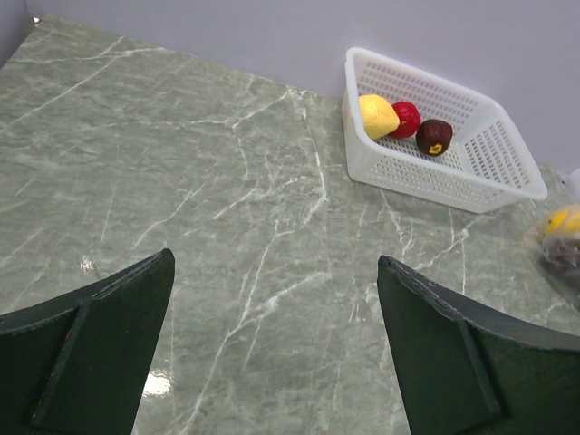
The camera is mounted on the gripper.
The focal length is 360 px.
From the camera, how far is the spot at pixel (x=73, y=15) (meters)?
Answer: 0.572
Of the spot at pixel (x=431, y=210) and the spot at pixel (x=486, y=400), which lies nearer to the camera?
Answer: spot at pixel (x=486, y=400)
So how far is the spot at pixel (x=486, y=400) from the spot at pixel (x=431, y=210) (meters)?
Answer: 0.583
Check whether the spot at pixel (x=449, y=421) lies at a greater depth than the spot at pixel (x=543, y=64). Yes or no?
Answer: No.
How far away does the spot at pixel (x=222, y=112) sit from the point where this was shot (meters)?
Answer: 0.569
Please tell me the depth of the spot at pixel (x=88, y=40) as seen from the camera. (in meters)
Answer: 0.561
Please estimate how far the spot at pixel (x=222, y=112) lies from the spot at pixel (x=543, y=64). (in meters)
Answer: 0.595
